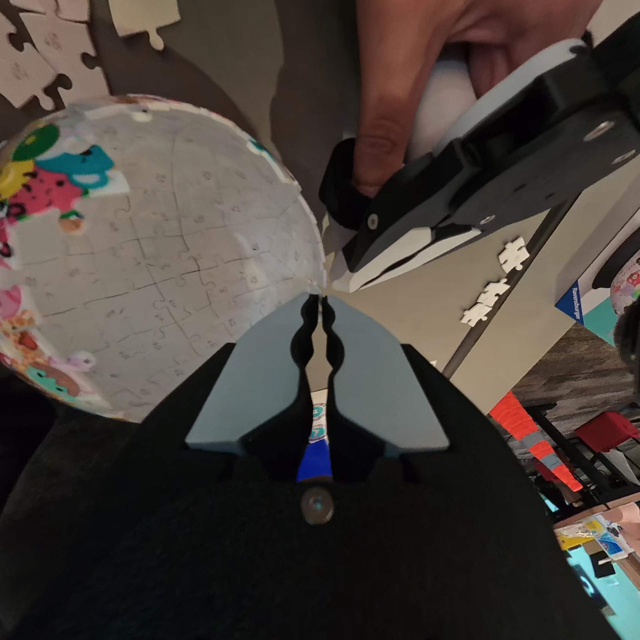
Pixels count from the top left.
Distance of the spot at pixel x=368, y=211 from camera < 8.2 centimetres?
no
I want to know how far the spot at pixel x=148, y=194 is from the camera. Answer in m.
0.089 metres.
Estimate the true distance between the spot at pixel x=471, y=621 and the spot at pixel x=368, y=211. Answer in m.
Somewhere around 0.109 metres.
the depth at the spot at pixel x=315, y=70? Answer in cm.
Its depth is about 14.3 centimetres.
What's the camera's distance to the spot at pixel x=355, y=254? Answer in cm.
That's 12.7 centimetres.
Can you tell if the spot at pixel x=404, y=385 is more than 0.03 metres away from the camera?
yes
